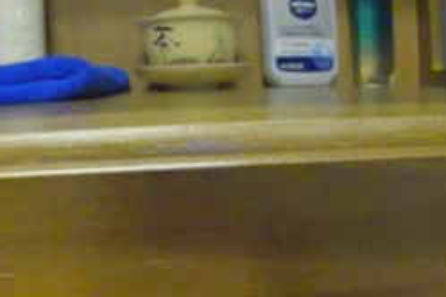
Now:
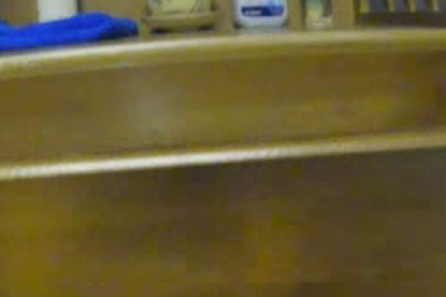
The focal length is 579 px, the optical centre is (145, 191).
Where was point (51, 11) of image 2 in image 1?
[6, 53]
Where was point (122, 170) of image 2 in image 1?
moved
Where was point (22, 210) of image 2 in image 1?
moved
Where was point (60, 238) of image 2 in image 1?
moved
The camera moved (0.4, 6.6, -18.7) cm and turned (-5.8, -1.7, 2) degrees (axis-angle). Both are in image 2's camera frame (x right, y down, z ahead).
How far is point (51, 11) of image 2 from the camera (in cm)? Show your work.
Match in image 1: (6, 53)
Lens distortion: too large to triangulate
Depth by eye ≈ 59.2 cm
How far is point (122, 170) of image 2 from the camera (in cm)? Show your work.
Match in image 1: it moved, so can't triangulate
Depth by eye ≈ 13.0 cm
